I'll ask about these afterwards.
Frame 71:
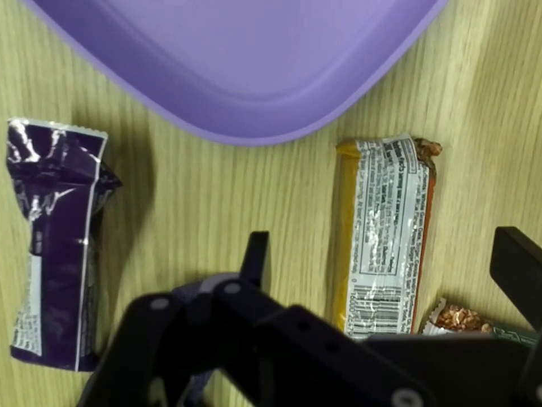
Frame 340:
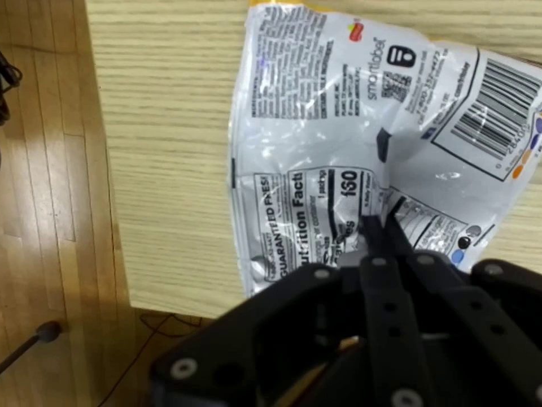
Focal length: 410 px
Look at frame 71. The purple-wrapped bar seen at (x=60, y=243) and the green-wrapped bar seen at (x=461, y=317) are 20.1 cm apart.
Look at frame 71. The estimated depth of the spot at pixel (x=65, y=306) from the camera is 21.0 cm.
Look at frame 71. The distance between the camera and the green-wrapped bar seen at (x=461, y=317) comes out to 21.4 cm.
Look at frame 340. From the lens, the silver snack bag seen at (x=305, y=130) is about 15.6 cm away.
